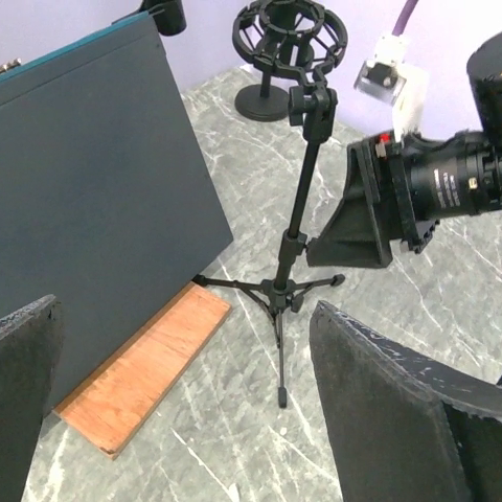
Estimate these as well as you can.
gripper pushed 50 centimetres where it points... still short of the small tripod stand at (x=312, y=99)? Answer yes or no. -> no
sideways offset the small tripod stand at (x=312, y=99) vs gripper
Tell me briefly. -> Something like 8.2 centimetres right.
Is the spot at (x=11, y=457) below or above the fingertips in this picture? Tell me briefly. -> In the picture, the spot at (x=11, y=457) is below the fingertips.
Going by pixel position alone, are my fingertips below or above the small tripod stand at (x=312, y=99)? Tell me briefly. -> In the shot, the fingertips are below the small tripod stand at (x=312, y=99).
